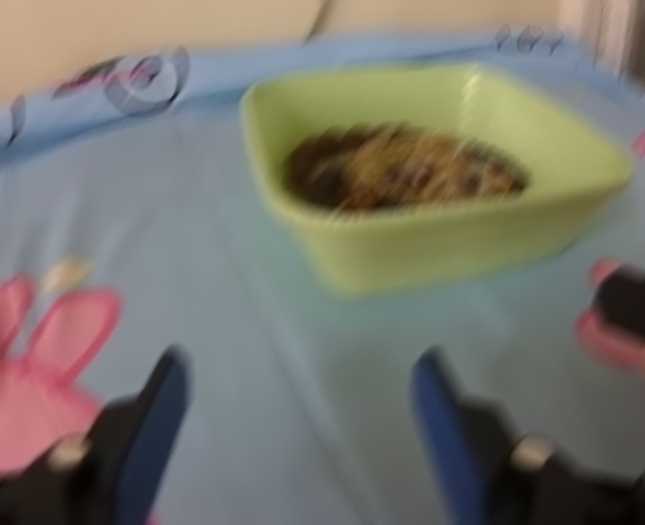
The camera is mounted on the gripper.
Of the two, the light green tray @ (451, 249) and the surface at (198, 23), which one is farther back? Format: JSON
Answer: {"value": "surface at (198, 23)"}
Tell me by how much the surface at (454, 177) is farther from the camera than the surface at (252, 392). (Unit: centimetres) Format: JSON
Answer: {"value_cm": 7.2}
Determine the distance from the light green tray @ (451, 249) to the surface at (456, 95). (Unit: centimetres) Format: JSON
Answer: {"value_cm": 16.1}
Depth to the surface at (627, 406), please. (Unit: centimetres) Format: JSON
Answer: {"value_cm": 14.9}
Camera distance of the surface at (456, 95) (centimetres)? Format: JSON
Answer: {"value_cm": 29.4}
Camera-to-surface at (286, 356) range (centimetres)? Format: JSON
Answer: {"value_cm": 17.7}
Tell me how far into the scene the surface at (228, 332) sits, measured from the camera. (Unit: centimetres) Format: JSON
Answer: {"value_cm": 18.8}
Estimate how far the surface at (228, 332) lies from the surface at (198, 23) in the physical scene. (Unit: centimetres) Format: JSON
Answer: {"value_cm": 31.8}
